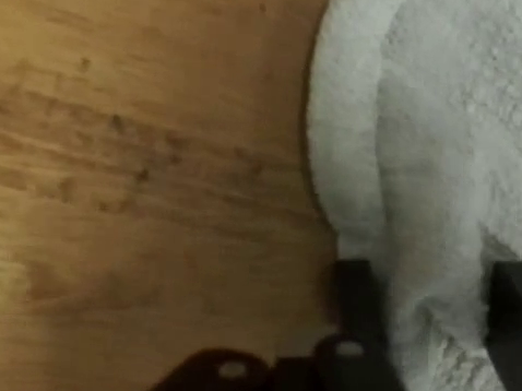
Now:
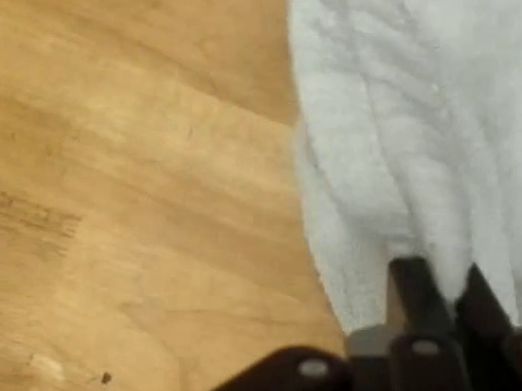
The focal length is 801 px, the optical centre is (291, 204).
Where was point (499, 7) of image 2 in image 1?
out of view
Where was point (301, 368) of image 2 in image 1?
on the gripper
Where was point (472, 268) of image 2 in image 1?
on the gripper
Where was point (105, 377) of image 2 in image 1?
out of view
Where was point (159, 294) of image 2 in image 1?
out of view
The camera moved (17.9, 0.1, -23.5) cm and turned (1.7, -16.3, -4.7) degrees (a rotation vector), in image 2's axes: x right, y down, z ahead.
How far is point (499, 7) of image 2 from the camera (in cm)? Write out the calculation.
Same point in image 1: out of view, so can't triangulate
Estimated depth ≈ 36.2 cm
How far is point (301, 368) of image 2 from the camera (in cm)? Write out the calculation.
Same point in image 1: it moves with the camera, so can't triangulate
Estimated depth ≈ 11.9 cm
